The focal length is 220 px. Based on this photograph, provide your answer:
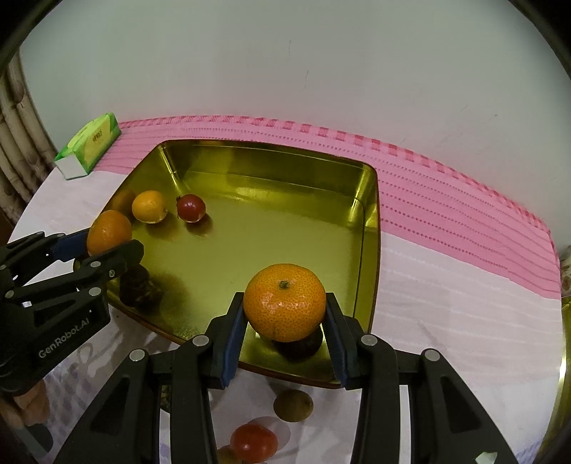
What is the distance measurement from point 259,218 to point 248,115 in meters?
0.205

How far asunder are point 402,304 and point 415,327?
0.079 feet

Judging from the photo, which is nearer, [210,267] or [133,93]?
[210,267]

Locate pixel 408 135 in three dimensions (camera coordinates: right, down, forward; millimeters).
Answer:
(174, -151, 249)

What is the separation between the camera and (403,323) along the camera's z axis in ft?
0.503

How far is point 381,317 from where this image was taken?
0.516 ft

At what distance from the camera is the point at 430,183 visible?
9.18 inches

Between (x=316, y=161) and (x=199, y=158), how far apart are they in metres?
0.130

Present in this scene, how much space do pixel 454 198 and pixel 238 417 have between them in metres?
0.329

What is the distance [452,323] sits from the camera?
0.487ft

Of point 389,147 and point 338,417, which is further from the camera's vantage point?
point 389,147

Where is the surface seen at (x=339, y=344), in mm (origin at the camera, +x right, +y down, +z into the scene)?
(21, 40, 78)

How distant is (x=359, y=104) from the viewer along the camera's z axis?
242 millimetres

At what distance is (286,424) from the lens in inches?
4.58

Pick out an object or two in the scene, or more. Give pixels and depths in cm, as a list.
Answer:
- stemmed mandarin (284, 301): 9.5 cm
- brownish round fruit (293, 405): 10.9 cm
- white cloth (445, 313): 15.4 cm

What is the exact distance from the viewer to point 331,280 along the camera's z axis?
175mm

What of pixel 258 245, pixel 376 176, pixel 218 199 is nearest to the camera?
pixel 376 176

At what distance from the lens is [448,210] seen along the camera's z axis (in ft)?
0.699
